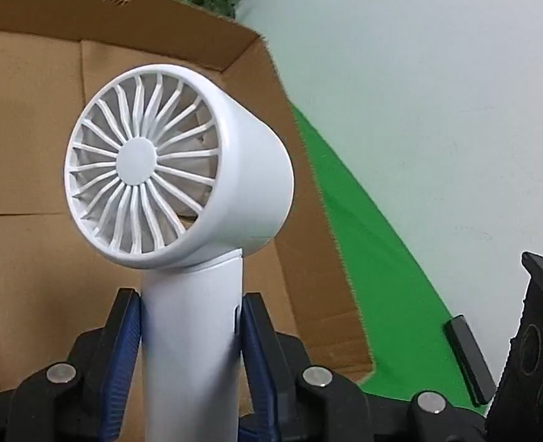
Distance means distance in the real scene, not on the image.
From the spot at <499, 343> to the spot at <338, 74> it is 65 cm.
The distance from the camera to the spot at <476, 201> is 64 cm.
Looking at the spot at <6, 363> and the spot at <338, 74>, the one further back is the spot at <338, 74>.
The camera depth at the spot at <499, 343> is 61 cm.
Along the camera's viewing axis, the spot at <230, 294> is 11 cm out.
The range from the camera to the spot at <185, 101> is 9 cm.
